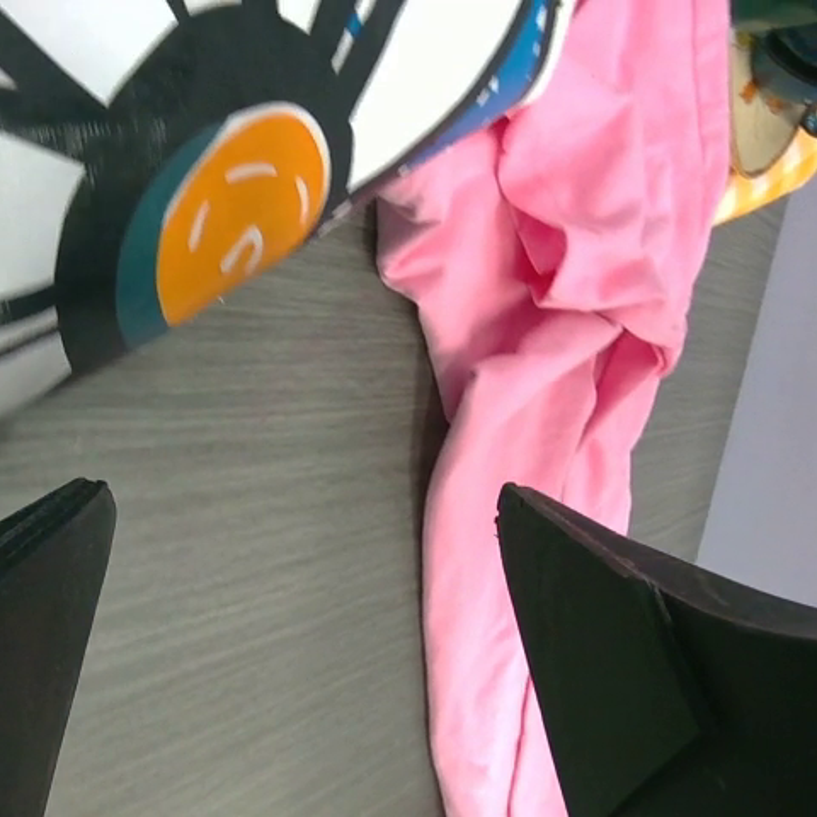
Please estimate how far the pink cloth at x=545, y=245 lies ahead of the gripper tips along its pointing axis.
5.4 inches
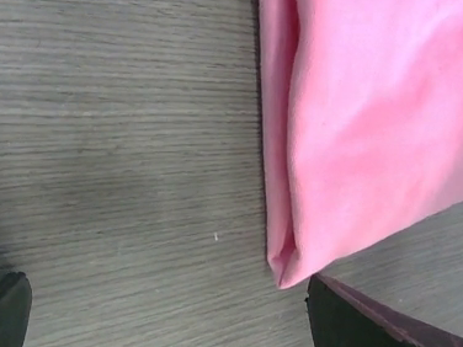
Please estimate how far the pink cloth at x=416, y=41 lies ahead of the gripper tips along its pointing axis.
3.9 inches
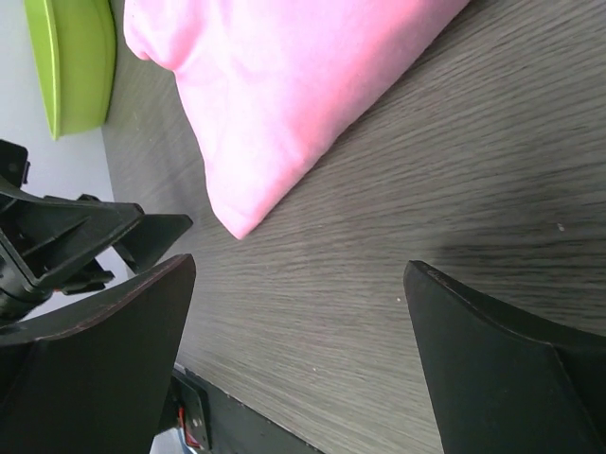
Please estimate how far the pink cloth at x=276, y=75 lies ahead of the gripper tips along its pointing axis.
2.8 inches
